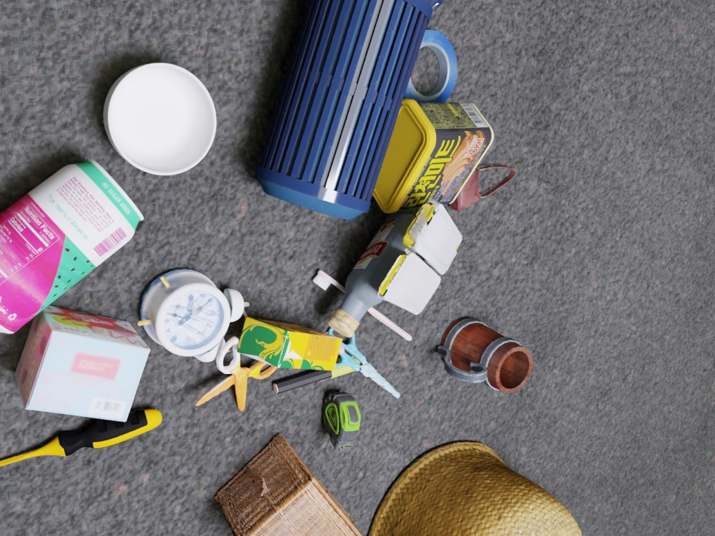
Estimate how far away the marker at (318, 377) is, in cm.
87.4
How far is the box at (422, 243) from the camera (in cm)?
84.5
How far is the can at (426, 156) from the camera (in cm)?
81.9
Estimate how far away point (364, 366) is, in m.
0.88
